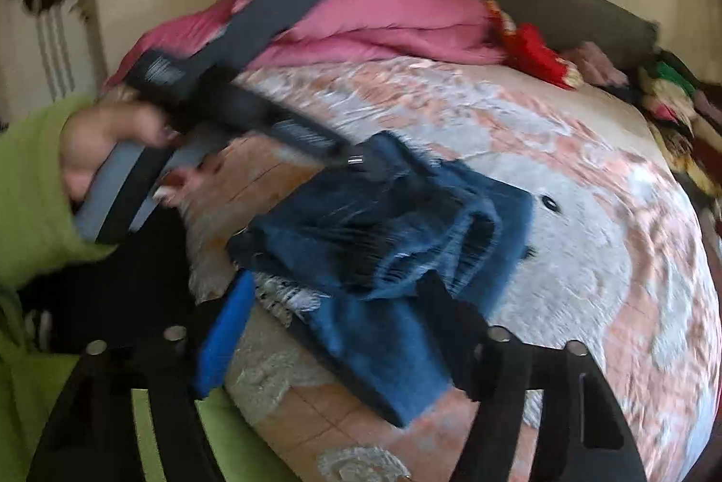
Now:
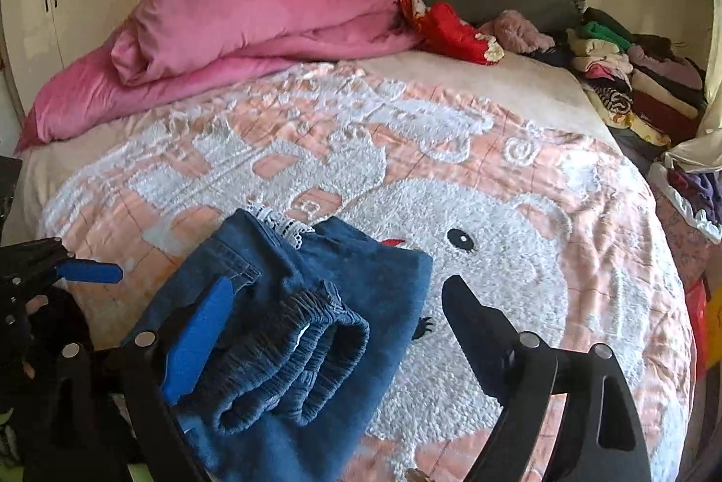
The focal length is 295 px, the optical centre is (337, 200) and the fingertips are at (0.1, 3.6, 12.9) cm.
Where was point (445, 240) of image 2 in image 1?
[537, 200]
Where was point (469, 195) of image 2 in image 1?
[554, 175]
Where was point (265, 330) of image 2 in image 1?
[430, 206]
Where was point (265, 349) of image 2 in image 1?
[430, 221]
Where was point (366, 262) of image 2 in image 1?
[486, 190]
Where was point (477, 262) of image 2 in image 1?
[562, 220]
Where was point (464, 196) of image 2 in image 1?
[550, 174]
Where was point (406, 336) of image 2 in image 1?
[517, 252]
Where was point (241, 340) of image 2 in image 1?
[405, 214]
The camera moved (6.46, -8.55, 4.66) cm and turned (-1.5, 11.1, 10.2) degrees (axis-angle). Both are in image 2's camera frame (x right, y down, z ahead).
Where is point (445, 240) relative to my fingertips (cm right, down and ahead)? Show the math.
Match in image 1: (537, 200)
Lens distortion: too large to triangulate
Depth ≈ 28.3 cm
Right of the camera ≈ 10.9 cm
Down from the camera ≈ 4.1 cm
Offset = (right, down, depth) − fingertips = (10.9, 4.1, 28.3) − (0.1, 3.6, 12.9) = (10.8, 0.5, 15.4) cm
If I closed now, would that point be between the fingertips? no
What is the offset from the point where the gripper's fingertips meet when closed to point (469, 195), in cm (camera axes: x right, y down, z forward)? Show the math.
Match in image 1: (554, 175)
Lens distortion: too large to triangulate
Depth ≈ 33.2 cm
Right of the camera ≈ 16.0 cm
Down from the camera ≈ -0.5 cm
Offset = (right, down, depth) − fingertips = (16.0, -0.5, 33.2) − (0.1, 3.6, 12.9) = (15.9, -4.1, 20.3) cm
If I closed now, would that point be between the fingertips? no
